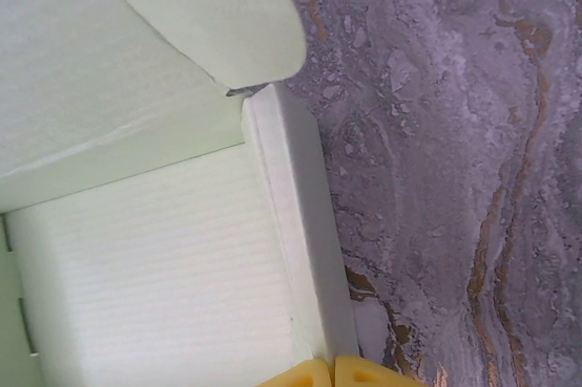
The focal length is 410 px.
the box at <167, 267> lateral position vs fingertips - Left by 6 cm
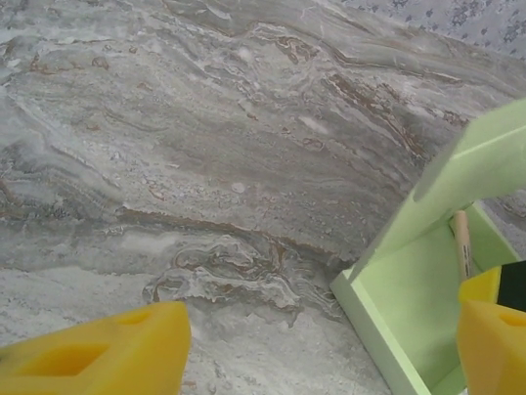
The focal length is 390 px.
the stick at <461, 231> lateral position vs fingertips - Right by 12 cm
